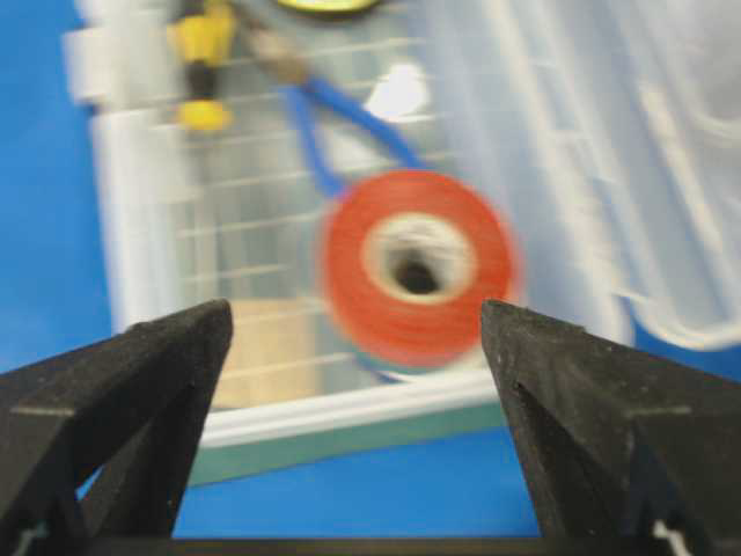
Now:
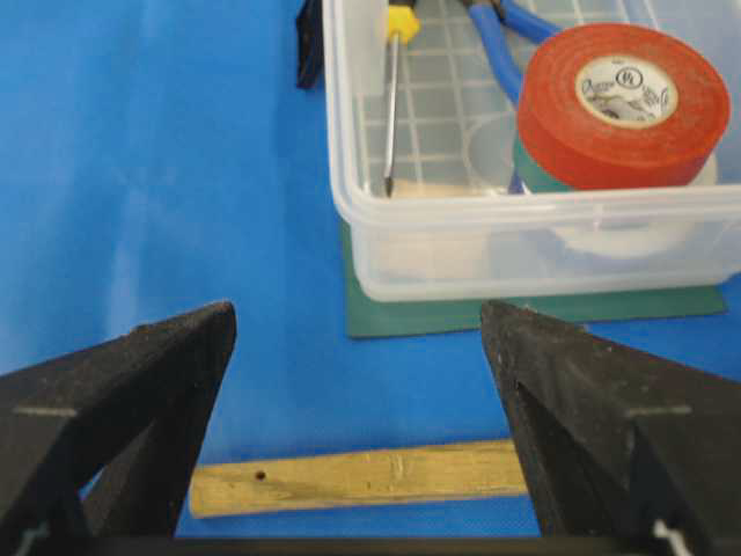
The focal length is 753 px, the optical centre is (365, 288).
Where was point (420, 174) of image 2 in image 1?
[239, 294]
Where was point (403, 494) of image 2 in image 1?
out of view
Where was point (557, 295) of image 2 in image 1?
[381, 418]
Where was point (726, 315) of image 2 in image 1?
hidden
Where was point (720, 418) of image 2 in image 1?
on the gripper
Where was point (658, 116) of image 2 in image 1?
[453, 282]
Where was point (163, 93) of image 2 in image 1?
out of view
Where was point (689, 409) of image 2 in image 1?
on the gripper
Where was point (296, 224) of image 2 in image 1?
hidden
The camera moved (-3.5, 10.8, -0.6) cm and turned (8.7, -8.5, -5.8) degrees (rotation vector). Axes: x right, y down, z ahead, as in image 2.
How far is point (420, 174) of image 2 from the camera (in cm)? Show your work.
Match in image 1: (239, 294)
Lens distortion: small
Corrected for the turn = (239, 294) rotated by (-8.7, 8.5, 5.8) degrees = (345, 401)
Parallax in y = 401 - 174 = 227 px
Pixels from centre = 401 - 288 = 113 px
Depth = (focal length * move down - pixels from centre * move ahead) / parallax = (753 * 10.8 - 113 * (-0.6)) / 227 = (8132.4 - (-67.8)) / 227 = 8200.2 / 227 = 36.1 cm
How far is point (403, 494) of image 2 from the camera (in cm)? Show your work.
Match in image 1: out of view, so can't triangulate
Depth by eye: about 27.6 cm
